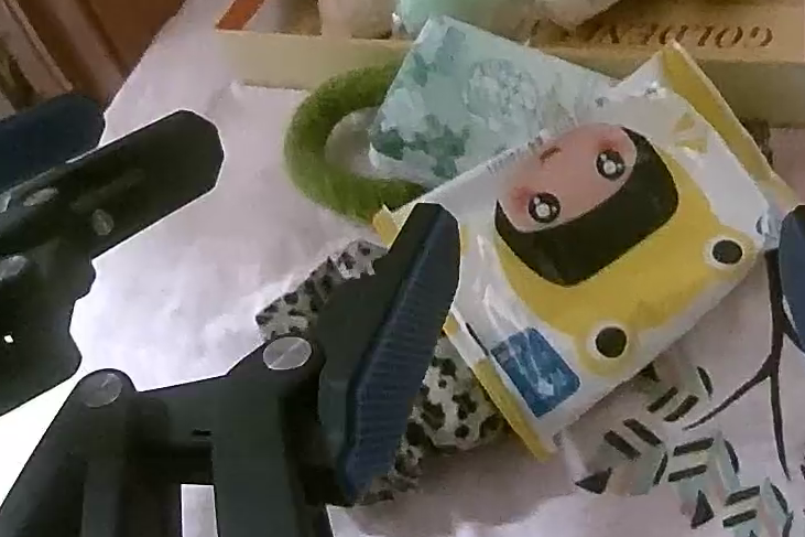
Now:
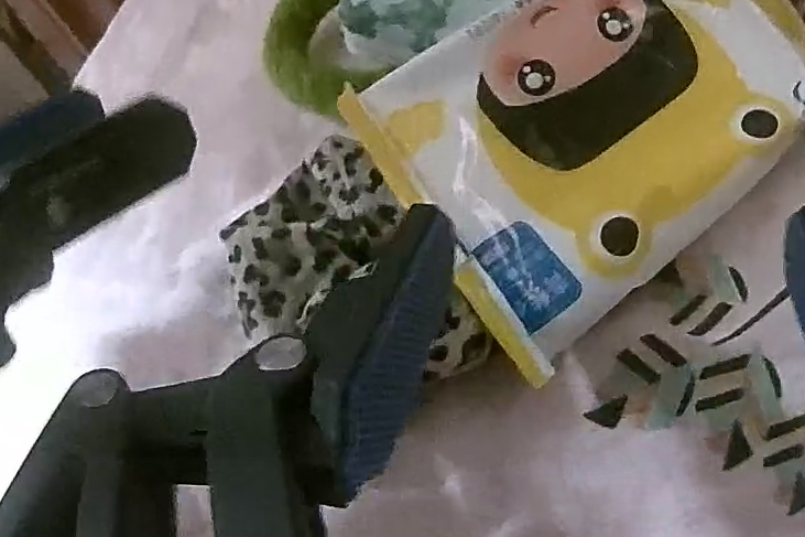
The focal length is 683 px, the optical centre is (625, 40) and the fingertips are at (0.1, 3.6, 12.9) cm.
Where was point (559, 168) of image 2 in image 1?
[562, 284]
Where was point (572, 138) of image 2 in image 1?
[573, 259]
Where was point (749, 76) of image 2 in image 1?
[720, 211]
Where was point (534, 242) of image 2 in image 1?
[541, 344]
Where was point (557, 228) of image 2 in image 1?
[560, 334]
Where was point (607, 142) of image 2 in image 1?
[601, 263]
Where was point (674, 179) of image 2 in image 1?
[656, 296]
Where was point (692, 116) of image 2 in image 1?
[672, 243]
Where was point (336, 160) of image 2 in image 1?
[363, 263]
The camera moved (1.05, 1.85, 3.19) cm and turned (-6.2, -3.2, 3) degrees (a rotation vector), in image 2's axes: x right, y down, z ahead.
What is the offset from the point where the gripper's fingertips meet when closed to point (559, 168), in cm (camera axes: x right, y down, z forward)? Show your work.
Match in image 1: (562, 284)
Lens distortion: small
With the camera's turn undone = (562, 284) rotated by (6.2, 3.2, -3) degrees = (612, 205)
Shift in x = 612 - 559 = 53 px
Pixels from centre = 612 - 625 = -13 px
Depth = (focal length × move right - pixels from centre × move ahead) / shift = (683 × 1.05 - (-13) × 3.19) / 53 = (717.15 - (-41.47)) / 53 = 758.62 / 53 = 14.3 cm
Right of the camera = (x - centre x) × depth / focal length = (559 - 625) × 14.3 / 683 = -1.4 cm
Down from the camera = (y - centre y) × depth / focal length = (168 - 40) × 14.3 / 683 = 2.7 cm
Offset = (right, down, depth) - fingertips = (-1.4, 2.7, 14.3) - (0.1, 3.6, 12.9) = (-1.5, -0.9, 1.4) cm
Between the fingers? no
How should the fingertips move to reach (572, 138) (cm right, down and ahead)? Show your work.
Match in image 1: (573, 259)
Lens distortion: small
With the camera's turn undone = (573, 259) rotated by (6.2, 3.2, -3) degrees = (621, 181)
Shift in x = 621 - 572 = 49 px
Pixels from centre = 621 - 625 = -4 px
Depth = (focal length × move right - pixels from centre × move ahead) / shift = (683 × 1.05 - (-4) × 3.19) / 49 = (717.15 - (-12.76)) / 49 = 729.91 / 49 = 14.9 cm
Right of the camera = (x - centre x) × depth / focal length = (572 - 625) × 14.9 / 683 = -1.2 cm
Down from the camera = (y - centre y) × depth / focal length = (138 - 40) × 14.9 / 683 = 2.1 cm
Offset = (right, down, depth) - fingertips = (-1.2, 2.1, 14.9) - (0.1, 3.6, 12.9) = (-1.3, -1.5, 2.0) cm
Between the fingers? no
